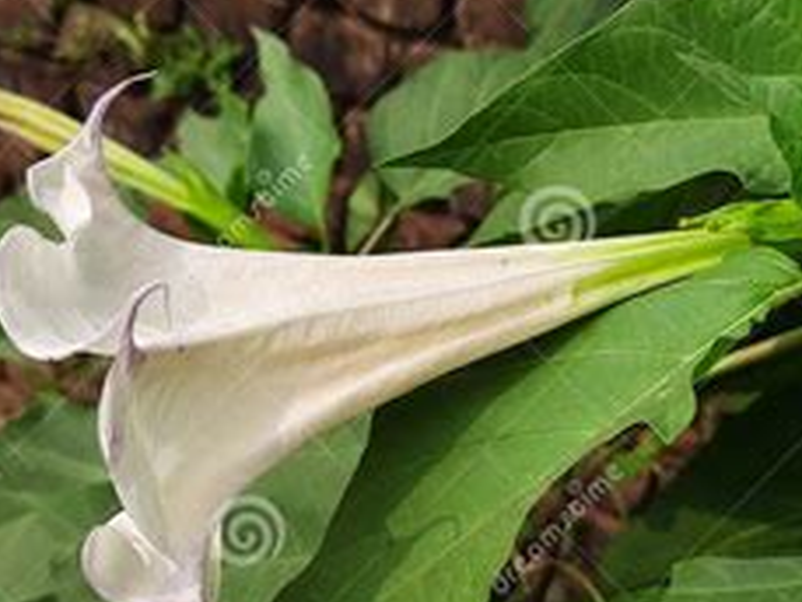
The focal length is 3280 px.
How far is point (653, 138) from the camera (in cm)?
69.2
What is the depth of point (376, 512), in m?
0.678
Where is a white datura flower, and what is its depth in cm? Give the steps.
Pixel: (260, 355)
Edge pixels: (29, 355), (744, 243)
Apparent size = sqrt((744 - 29)**2 + (355 - 243)**2) = 724 px
Physical size ~ 14.5 cm
Distance = focal length * physical size / apparent size = 3280 * 14.5 / 724 = 65.7 cm
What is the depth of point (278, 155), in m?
0.899
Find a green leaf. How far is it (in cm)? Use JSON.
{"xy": [492, 474], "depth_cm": 66.3}
